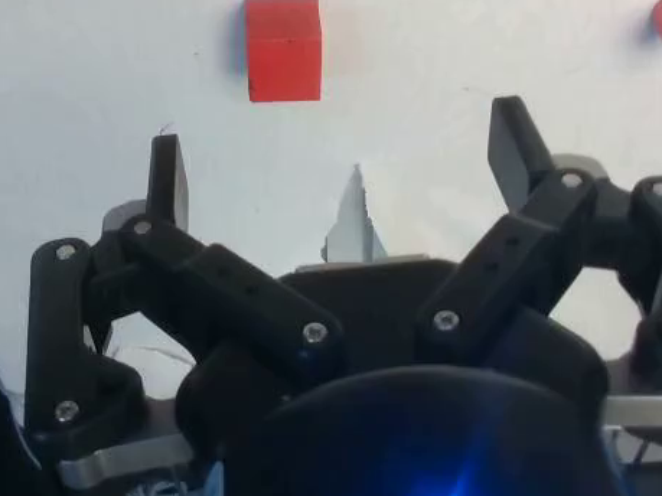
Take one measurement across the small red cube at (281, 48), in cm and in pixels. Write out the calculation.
True size ≈ 4.7 cm
Opposite edges: (247, 50), (321, 47)
Size in pixels = sqrt((321 - 247)^2 + (50 - 47)^2) = 74 px
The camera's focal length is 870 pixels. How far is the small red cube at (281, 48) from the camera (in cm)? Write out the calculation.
Depth = focal length * true size / size in pixels = 870 * 4.7 / 74 = 55.3 cm
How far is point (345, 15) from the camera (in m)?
0.60
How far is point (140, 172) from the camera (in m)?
0.70
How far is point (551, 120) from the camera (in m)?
0.66
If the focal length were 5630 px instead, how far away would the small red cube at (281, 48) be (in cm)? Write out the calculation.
Depth = focal length * true size / size in pixels = 5630 * 4.7 / 74 = 357.6 cm
